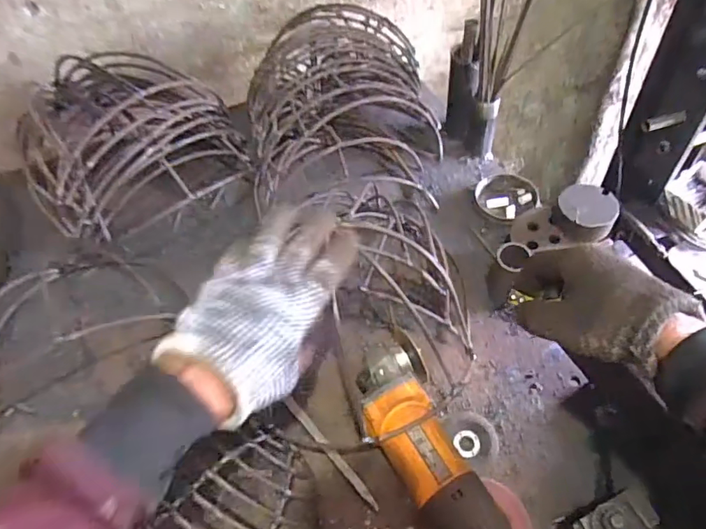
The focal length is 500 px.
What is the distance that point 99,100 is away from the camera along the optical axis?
686mm

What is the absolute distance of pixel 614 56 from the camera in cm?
116.5

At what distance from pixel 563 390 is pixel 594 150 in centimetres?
114.4

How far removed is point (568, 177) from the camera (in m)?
1.476

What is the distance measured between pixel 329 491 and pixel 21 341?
1.249 feet

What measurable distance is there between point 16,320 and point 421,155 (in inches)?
21.46

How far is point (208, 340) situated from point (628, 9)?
3.917 ft

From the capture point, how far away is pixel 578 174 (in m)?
1.473

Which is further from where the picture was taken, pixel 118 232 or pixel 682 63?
pixel 682 63

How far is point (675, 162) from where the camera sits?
41.79 inches

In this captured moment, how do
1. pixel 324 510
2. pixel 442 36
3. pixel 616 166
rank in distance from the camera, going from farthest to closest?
pixel 616 166 > pixel 442 36 > pixel 324 510

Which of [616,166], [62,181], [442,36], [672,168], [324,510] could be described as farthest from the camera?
[616,166]

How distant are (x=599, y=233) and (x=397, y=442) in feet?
1.179

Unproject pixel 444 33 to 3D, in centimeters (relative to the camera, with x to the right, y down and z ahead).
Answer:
(17.9, -44.1, 95.3)

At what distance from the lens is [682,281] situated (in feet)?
3.732

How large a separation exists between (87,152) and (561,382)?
58.4 cm

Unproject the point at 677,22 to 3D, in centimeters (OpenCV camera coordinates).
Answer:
(68.7, -51.3, 98.4)

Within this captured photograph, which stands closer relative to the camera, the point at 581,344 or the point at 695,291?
the point at 581,344

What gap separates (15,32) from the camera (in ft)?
2.363

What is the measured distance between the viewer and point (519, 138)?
1275 mm

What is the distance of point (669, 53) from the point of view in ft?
3.352

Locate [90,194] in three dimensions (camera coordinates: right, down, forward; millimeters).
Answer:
(-288, -78, 618)

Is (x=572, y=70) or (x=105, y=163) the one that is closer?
(x=105, y=163)
